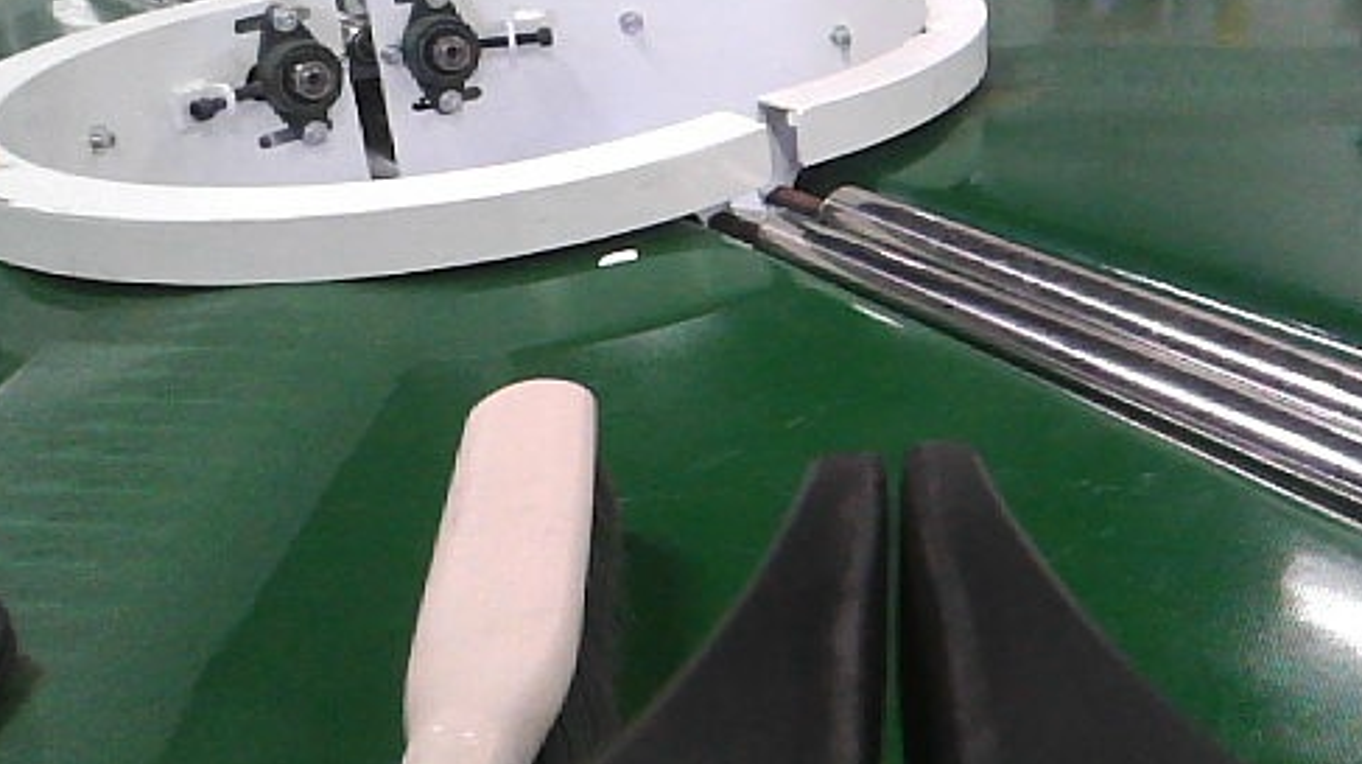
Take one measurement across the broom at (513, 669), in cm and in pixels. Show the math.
Real size: about 4.6 cm
Edges: (412, 640), (611, 698)
Size in pixels = sqrt((611 - 412)^2 + (698 - 640)^2) = 207 px
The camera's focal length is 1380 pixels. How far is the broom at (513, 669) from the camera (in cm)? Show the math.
Distance from the camera = focal length * real size / size in pixels = 1380 * 4.6 / 207 = 30.7 cm
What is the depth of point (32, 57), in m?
0.88
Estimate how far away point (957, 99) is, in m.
0.81
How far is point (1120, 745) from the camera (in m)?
0.08
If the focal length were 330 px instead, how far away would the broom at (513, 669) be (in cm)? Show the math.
Distance from the camera = focal length * real size / size in pixels = 330 * 4.6 / 207 = 7.3 cm
